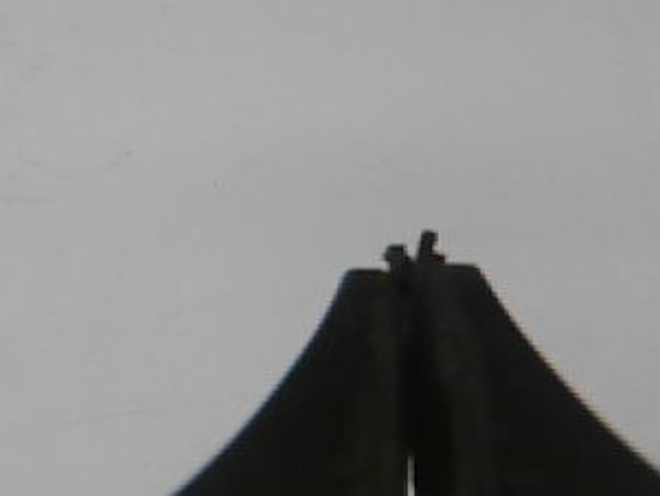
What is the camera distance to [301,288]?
0.38 m

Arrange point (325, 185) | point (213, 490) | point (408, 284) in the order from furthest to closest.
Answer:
1. point (325, 185)
2. point (408, 284)
3. point (213, 490)

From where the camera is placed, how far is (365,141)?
411 millimetres

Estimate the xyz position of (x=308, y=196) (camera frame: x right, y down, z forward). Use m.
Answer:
(-0.008, -0.019, 0.397)

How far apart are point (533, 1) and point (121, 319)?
0.723ft

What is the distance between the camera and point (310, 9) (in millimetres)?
450

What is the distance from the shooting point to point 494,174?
1.322ft

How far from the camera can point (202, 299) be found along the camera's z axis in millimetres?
374

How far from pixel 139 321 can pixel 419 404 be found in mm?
265

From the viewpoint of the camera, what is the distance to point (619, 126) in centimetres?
41.6

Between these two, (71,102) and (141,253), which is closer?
(141,253)

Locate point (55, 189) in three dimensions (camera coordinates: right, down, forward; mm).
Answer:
(-99, -22, 398)

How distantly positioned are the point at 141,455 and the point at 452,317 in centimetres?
25.0

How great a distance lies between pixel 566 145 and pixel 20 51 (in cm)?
22.0

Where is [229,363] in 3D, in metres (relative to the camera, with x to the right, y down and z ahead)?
(-0.032, 0.037, 0.362)

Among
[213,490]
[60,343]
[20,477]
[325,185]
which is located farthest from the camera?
[325,185]

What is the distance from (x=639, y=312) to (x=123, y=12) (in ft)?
0.79

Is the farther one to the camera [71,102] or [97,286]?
[71,102]

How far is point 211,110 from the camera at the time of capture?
42.0cm

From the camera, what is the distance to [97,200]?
0.40 meters

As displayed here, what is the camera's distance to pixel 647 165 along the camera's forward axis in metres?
0.41

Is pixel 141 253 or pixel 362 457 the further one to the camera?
pixel 141 253

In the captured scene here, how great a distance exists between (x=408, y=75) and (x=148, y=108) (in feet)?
0.34
